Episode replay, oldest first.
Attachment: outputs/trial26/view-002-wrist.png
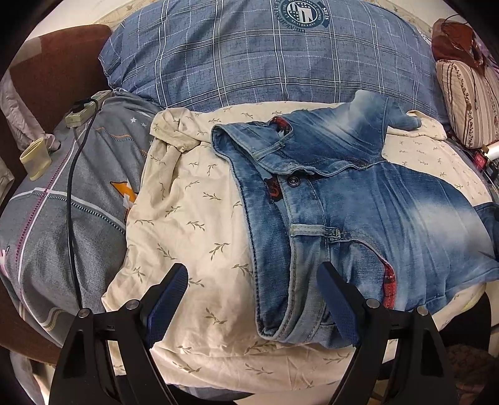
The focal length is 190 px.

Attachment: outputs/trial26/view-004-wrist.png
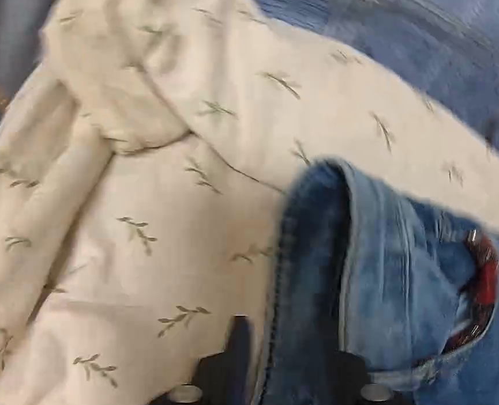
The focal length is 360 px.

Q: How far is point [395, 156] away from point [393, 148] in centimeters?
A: Around 0.6 cm
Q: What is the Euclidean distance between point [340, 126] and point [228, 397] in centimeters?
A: Around 21.9 cm
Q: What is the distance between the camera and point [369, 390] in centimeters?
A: Around 7.0 cm
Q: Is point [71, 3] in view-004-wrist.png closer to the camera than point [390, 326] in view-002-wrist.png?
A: No
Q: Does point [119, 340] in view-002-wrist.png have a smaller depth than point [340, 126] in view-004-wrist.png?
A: Yes
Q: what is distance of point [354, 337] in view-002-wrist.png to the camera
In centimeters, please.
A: Around 5.6 cm
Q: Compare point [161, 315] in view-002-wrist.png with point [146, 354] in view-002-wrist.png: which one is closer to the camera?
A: Point [146, 354] in view-002-wrist.png
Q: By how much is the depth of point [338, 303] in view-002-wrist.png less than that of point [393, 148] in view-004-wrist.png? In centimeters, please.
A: 18.3 cm
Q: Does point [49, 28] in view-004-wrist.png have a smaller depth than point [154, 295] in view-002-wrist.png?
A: No
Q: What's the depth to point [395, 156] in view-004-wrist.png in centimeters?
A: Around 26.0 cm
